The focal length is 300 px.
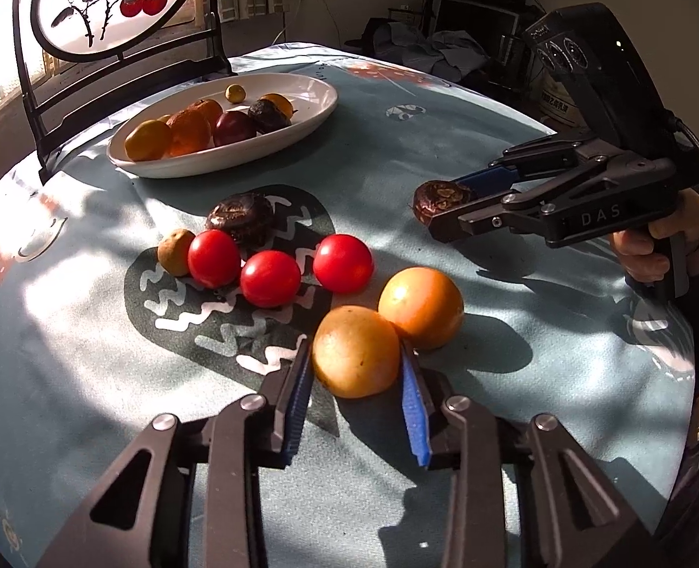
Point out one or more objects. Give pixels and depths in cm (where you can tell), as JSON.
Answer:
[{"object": "small tan fruit", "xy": [175, 252], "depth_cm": 14.9}, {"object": "white oval plate", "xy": [305, 118]}, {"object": "black chair", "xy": [111, 93]}, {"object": "orange", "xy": [357, 351], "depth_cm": 10.3}]

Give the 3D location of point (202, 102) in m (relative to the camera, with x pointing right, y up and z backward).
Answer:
(-0.152, 0.184, -0.238)

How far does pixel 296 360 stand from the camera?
4.07 inches

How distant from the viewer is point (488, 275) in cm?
17.0

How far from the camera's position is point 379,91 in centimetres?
33.1

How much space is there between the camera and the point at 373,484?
0.335 ft

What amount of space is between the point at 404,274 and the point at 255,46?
120.2cm

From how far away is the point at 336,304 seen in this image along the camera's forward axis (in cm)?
15.6

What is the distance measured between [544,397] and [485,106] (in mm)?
407

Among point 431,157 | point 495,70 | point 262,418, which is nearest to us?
point 262,418

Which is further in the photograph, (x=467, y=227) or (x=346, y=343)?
(x=467, y=227)

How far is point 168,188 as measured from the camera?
21.1cm

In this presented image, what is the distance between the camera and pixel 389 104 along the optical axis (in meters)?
0.302

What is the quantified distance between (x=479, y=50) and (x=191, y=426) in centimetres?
148.9

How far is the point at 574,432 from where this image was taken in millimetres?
105

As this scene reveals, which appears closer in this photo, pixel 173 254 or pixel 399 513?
pixel 399 513

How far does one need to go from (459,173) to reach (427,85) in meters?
0.246

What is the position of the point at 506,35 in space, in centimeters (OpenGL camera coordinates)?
(67.7, 106.1, -81.3)
